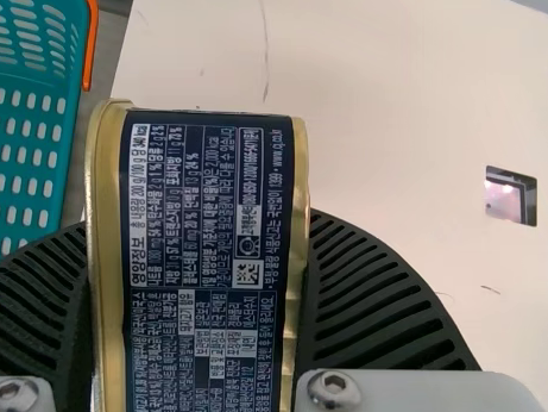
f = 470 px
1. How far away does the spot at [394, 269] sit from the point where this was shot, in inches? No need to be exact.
It's 4 inches away.
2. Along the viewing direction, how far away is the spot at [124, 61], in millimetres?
Estimated at 382 millimetres.
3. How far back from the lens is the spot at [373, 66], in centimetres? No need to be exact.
Roughly 46 centimetres.
